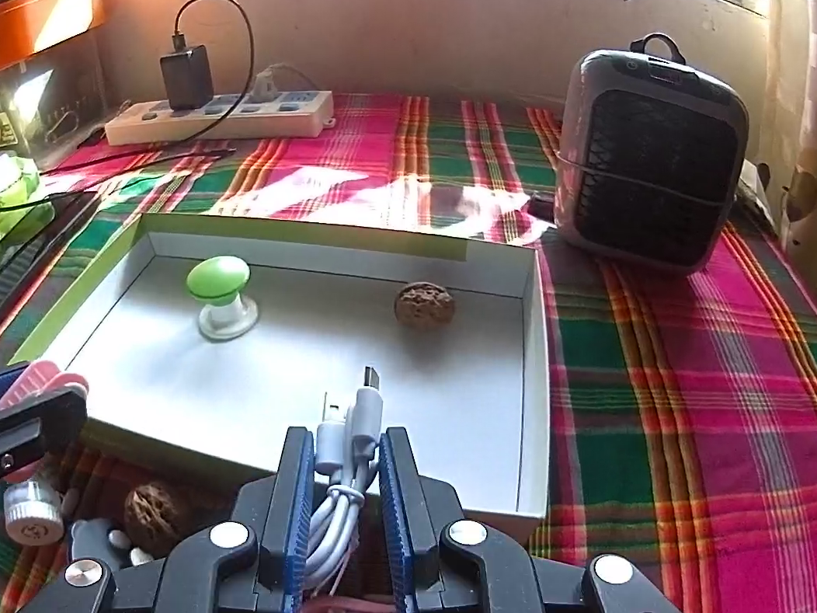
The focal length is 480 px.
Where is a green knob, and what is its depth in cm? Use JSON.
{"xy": [217, 279], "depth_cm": 23.4}
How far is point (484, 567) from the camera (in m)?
0.070
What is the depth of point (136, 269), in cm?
28.6
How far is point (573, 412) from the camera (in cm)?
20.1
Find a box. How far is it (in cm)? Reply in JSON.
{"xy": [186, 405], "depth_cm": 21.8}
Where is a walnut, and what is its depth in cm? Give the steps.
Position in the image: (423, 307)
Edges: (394, 306), (454, 306)
Size in the image = 454 - 394 = 60 px
Actual size: about 2.9 cm
Depth = focal length * actual size / size in the image = 480 * 2.9 / 60 = 23.2 cm
